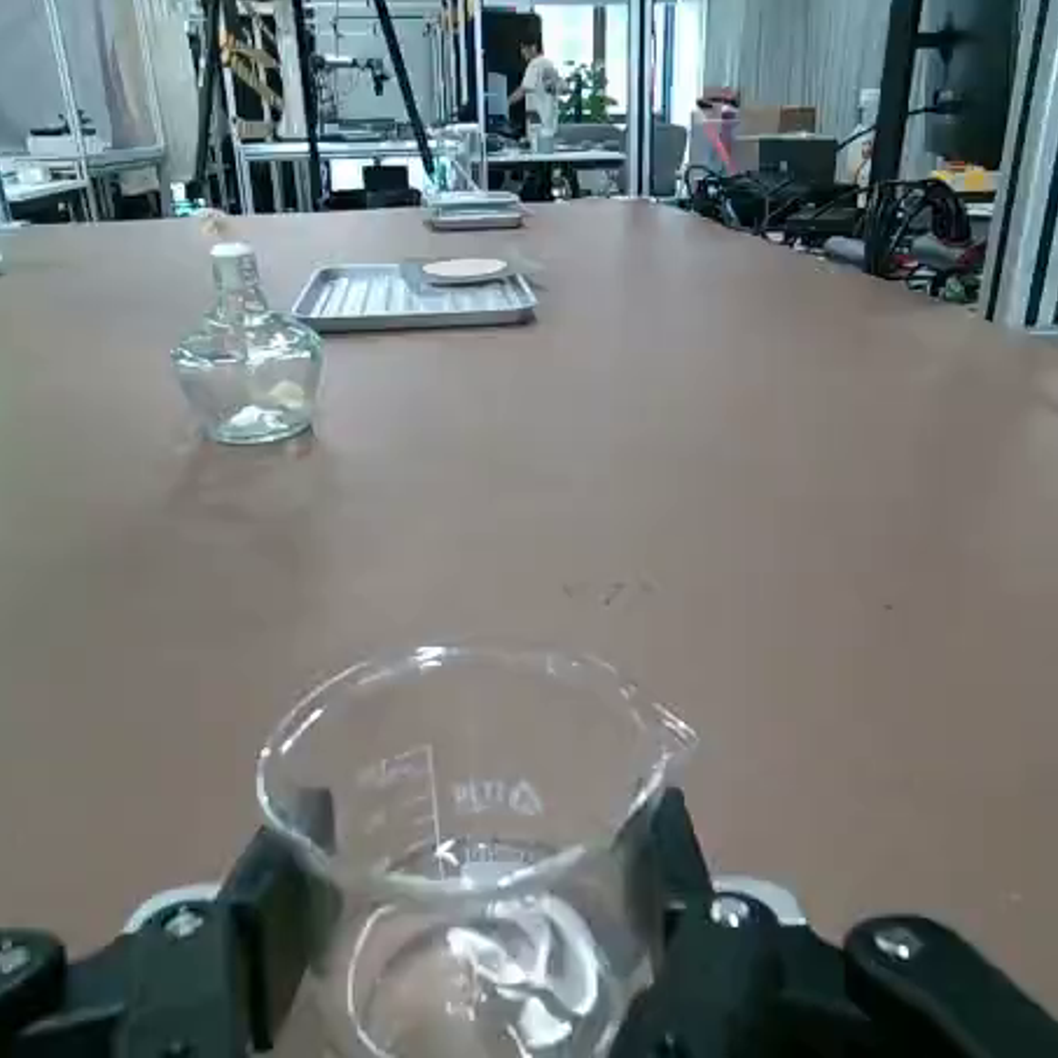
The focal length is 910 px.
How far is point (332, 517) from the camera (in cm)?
38.4
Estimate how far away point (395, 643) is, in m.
0.29
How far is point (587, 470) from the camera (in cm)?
42.8
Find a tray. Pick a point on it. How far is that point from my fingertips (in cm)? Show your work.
Where the fingertips would meet: pixel (488, 818), depth ≈ 15.6 cm
Tray: pixel (351, 297), depth ≈ 80.0 cm
Ahead = object depth − fingertip depth = 80.0 − 15.6 = 64.4 cm
Right of the fingertips ≈ -15.6 cm
Down from the fingertips ≈ -23.5 cm
Total distance = √(ahead² + right² + down²) = √(64.4² + (-15.6)² + (-23.5)²) = 70.3 cm
